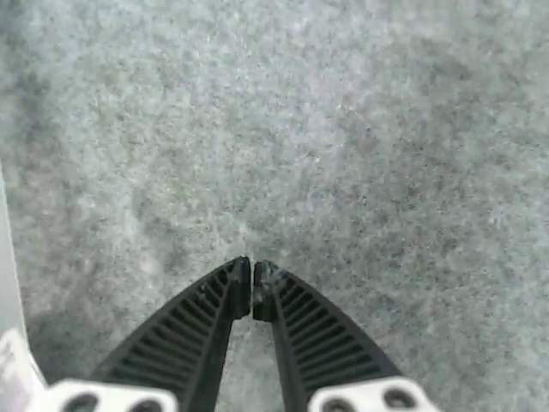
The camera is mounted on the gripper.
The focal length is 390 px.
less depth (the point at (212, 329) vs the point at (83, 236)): the point at (212, 329)
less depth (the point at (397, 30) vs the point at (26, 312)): the point at (26, 312)
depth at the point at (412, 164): 14.6 centimeters
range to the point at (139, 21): 15.1 centimeters
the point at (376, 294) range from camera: 13.8 centimeters
